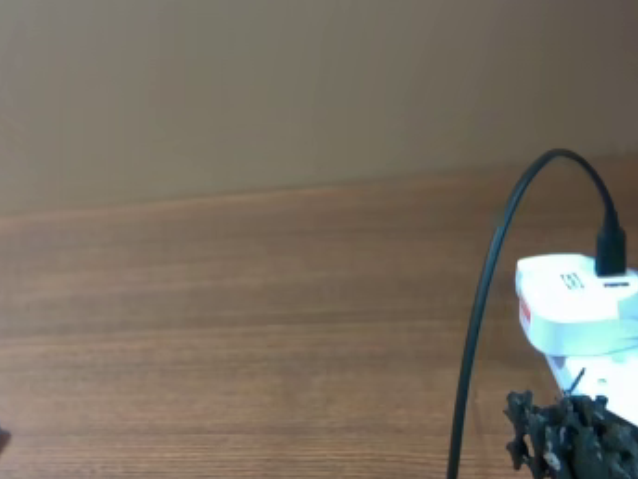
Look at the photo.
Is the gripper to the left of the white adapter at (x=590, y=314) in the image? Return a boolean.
True

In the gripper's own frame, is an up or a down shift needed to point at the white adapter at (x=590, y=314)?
Down

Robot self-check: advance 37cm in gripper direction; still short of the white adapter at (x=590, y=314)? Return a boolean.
False

